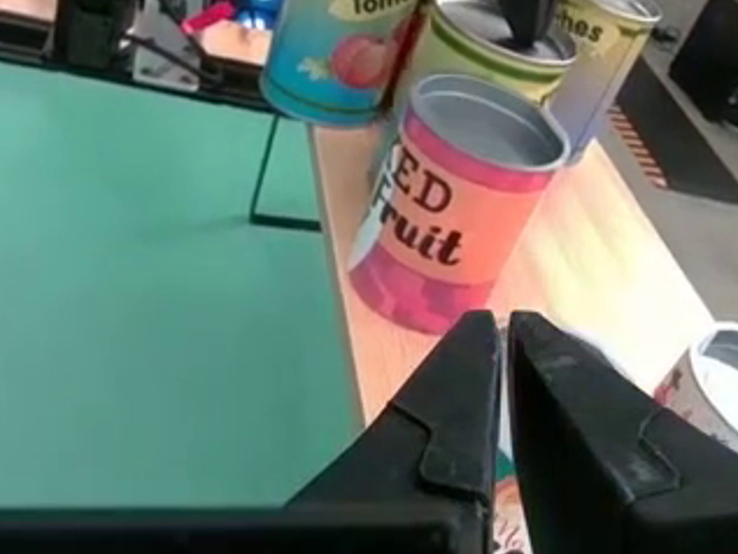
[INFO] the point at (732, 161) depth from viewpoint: 297.8 cm
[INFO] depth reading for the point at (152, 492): 38.5 cm
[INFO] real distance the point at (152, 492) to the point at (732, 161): 310.9 cm
